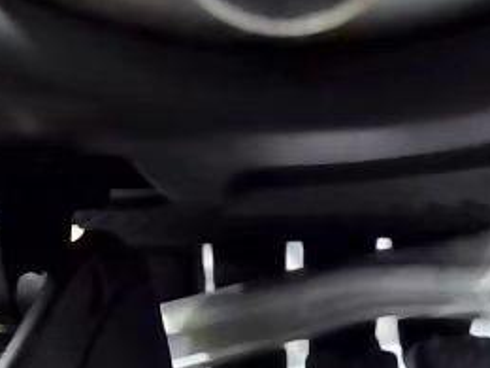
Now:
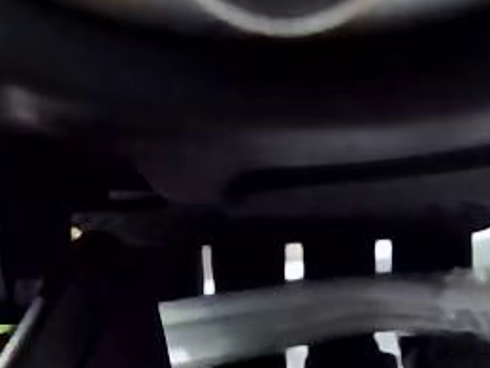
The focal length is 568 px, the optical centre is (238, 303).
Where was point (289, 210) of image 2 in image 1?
on the gripper
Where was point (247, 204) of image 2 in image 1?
on the gripper
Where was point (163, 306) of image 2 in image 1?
on the gripper
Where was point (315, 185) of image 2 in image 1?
on the gripper
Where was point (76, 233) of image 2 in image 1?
on the gripper
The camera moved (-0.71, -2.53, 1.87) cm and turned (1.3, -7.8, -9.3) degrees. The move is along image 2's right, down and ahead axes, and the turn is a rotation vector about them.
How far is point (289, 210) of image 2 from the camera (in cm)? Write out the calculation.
In image 1: it moves with the camera, so can't triangulate
Estimated depth ≈ 6.7 cm
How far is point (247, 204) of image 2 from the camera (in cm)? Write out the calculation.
In image 1: it moves with the camera, so can't triangulate
Estimated depth ≈ 6.5 cm
